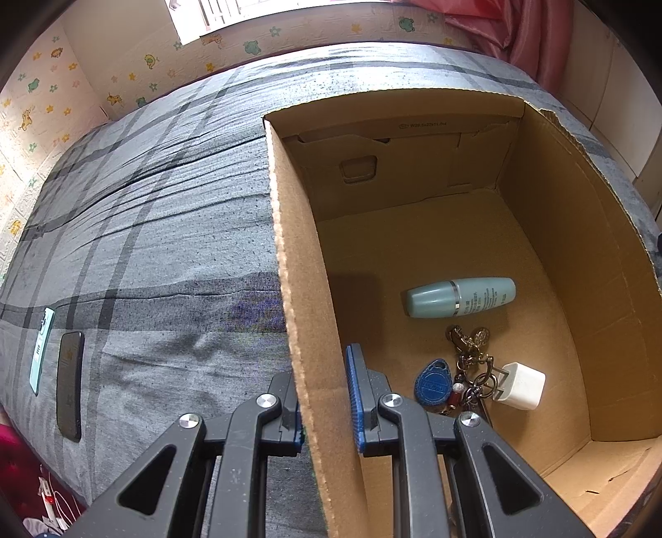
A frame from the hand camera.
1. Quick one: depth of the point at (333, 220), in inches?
Maybe 8.9 in.
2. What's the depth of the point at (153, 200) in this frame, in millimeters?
The point at (153, 200) sits about 313 mm away.
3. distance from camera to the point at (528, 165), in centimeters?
It's roughly 15.7 cm from the lens.
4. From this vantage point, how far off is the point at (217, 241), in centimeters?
It's about 24.8 cm away.
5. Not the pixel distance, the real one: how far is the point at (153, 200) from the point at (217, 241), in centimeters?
approx 18.6 cm
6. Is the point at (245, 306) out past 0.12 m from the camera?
yes
